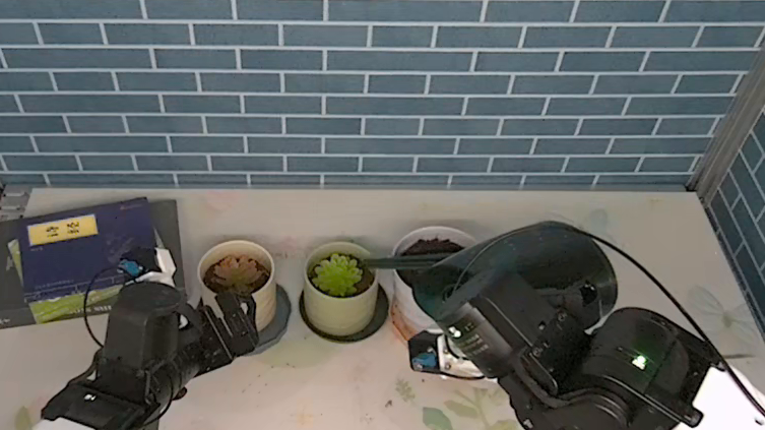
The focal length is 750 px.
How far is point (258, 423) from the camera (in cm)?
97.1
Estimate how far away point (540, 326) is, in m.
0.514
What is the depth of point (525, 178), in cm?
126.6
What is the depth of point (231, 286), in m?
1.022
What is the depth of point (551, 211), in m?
1.229
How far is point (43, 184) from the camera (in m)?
1.271
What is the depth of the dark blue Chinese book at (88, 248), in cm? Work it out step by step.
Opposite edges: (22, 260), (154, 235)
True size ≈ 18.2 cm
Size in the image = √((154 − 22)² + (260 − 235)²) = 134 px
Distance from the camera = focal length × true size ÷ size in the image = 750 × 18.2 ÷ 134 = 101.9 cm
